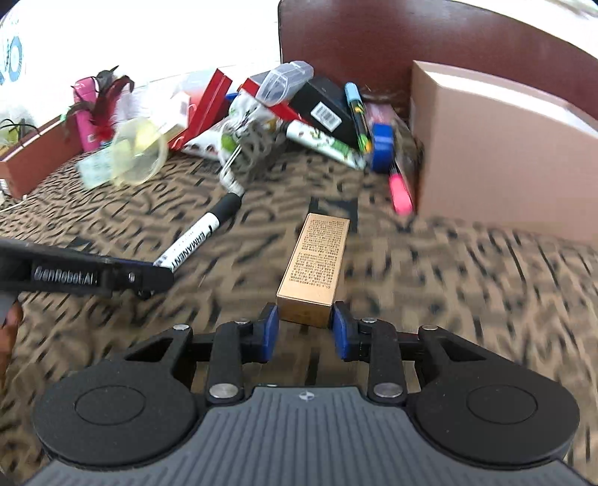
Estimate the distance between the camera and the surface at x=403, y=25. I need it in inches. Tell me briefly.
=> Roughly 12.6 inches.
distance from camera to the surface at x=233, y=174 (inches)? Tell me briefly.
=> The camera is 12.1 inches from the surface at x=233, y=174.
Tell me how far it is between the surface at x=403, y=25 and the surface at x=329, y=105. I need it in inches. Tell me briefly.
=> I'd say 8.0 inches.
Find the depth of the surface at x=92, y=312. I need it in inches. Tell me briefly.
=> It's about 6.5 inches away.
